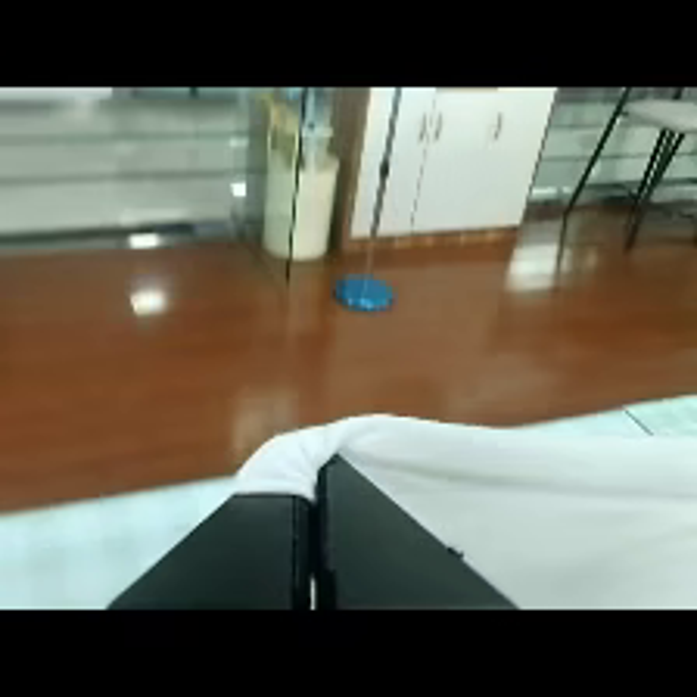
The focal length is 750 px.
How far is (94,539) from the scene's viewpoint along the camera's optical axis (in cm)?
85.0

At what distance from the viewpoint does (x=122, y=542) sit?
0.849 metres

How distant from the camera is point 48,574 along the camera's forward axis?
80.4cm

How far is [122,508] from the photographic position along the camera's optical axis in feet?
2.926

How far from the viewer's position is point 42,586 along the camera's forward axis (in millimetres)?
790

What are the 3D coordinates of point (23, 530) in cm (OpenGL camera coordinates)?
(-34.3, -19.4, -85.1)

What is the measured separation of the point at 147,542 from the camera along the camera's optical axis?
2.794ft

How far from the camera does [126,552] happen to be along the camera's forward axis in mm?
837

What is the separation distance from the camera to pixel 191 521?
2.897ft

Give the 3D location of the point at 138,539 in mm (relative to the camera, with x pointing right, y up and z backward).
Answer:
(-213, -205, -854)

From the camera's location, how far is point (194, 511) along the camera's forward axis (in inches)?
35.26
